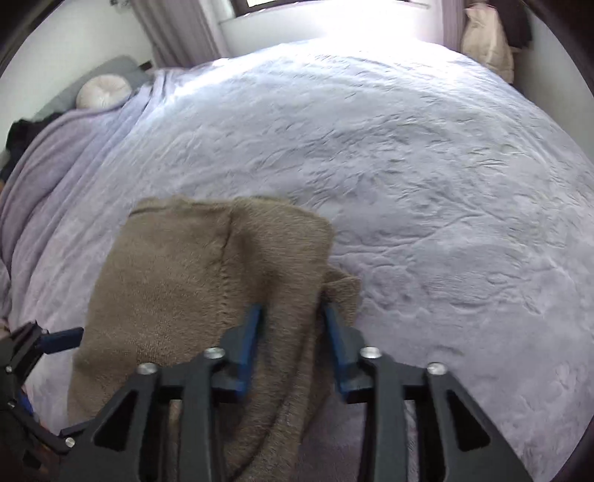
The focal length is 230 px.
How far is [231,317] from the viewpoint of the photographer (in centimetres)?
11.8

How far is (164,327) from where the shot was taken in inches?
4.54

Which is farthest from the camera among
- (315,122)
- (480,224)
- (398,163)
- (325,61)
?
(325,61)

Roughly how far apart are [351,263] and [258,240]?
0.212 feet

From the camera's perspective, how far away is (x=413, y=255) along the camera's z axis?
0.140 m

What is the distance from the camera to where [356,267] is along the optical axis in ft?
0.484

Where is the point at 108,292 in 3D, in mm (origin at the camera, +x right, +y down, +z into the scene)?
(-140, 30, 132)

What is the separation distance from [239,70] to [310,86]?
0.543m

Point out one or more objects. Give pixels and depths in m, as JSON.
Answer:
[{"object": "pale lilac embossed blanket", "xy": [427, 185], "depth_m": 0.168}]

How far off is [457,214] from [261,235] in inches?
6.01

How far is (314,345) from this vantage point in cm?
10.5

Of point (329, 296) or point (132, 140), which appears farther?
point (132, 140)

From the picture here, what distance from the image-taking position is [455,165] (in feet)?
0.559

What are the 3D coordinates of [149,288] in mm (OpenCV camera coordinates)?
(-96, 24, 131)

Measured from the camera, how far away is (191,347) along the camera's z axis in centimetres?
10.8

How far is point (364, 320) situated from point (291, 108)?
0.320m

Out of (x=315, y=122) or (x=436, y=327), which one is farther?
(x=315, y=122)

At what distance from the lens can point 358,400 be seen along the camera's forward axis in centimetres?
6.3
